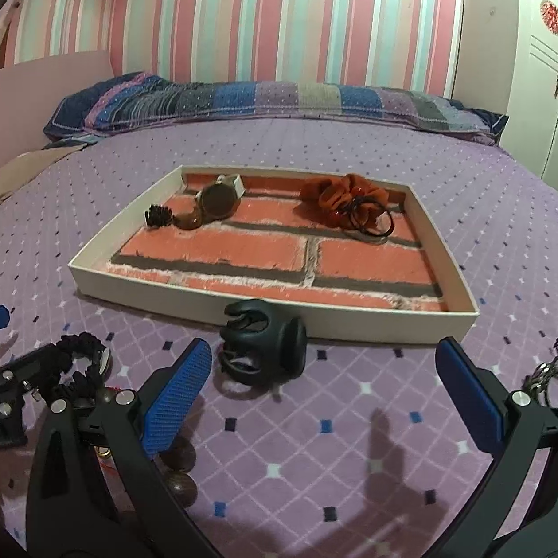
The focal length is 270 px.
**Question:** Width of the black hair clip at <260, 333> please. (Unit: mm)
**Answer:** Around 44 mm across.

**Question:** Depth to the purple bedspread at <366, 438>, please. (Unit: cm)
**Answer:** Somewhere near 12.6 cm.

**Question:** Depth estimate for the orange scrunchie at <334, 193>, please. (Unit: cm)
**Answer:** Close to 29.4 cm.

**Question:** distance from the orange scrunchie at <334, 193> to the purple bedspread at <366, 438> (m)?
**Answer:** Straight line: 0.242 m.

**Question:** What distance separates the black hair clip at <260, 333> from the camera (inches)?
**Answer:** I'd estimate 5.4 in.

